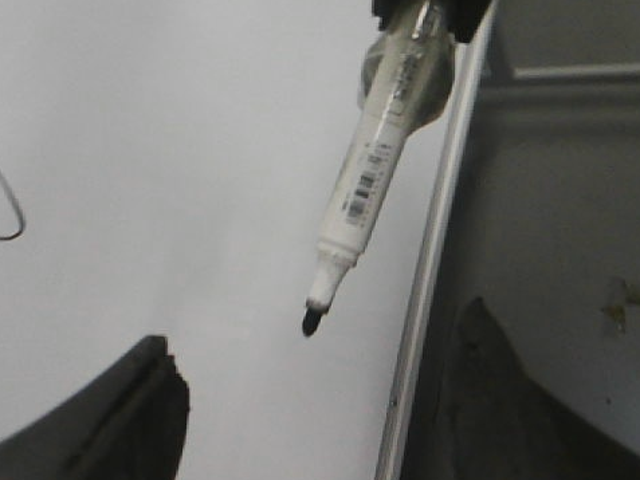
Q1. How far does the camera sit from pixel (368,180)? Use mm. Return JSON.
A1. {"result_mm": 157}

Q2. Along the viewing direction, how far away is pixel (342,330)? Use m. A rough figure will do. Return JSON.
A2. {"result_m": 0.39}

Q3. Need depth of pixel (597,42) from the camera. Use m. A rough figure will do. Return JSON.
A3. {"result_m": 1.26}

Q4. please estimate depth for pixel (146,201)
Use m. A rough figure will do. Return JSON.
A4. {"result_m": 0.35}

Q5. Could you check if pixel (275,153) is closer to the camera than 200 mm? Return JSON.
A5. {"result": false}

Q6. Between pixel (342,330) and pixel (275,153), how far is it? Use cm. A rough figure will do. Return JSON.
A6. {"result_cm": 11}

